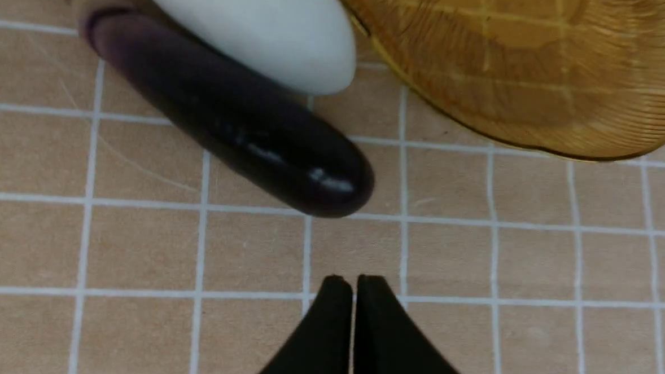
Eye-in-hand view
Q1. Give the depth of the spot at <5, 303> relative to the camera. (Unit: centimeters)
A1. About 21.0 cm.

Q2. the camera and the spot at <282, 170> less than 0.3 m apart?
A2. Yes.

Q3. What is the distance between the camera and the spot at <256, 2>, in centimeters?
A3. 20.6 cm or so.

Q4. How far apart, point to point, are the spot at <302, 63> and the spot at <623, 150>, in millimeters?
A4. Best guess: 169 mm.

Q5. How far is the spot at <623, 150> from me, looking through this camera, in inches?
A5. That's 10.1 in.

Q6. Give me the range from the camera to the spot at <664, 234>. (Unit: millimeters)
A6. Somewhere near 284 mm.

